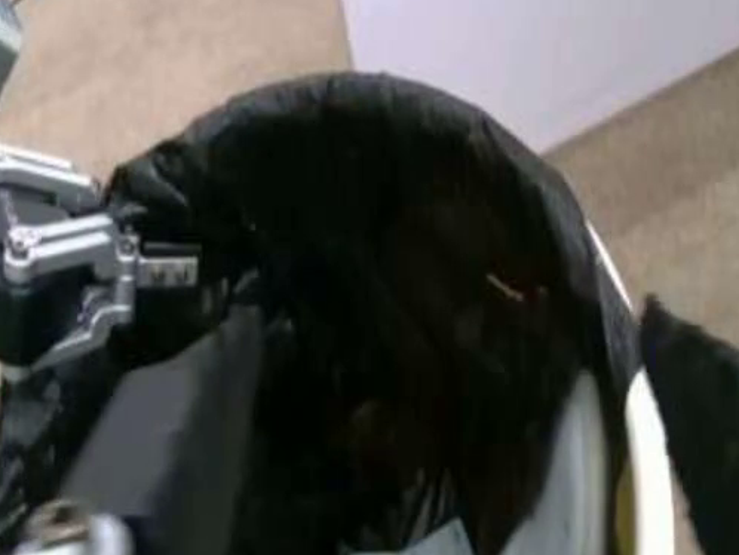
Operator: For my depth test, please say which of the spot at pixel (x=710, y=55) and the spot at pixel (x=37, y=187) is the farther object.
1. the spot at pixel (x=37, y=187)
2. the spot at pixel (x=710, y=55)
Robot: 2.
Operator: Please report the distance between the lens and the spot at pixel (x=652, y=112).
1. 55.0 in
2. 38.4 in
Robot: 2.
Operator: Check whether the distance from the camera to the spot at pixel (x=43, y=37) is below 98 in.
1. No
2. Yes
Robot: 2.
Operator: Report the point-to-point distance between the spot at pixel (x=652, y=112) and the spot at pixel (x=175, y=316).
1. 31.6 in
2. 16.4 in
Robot: 1.
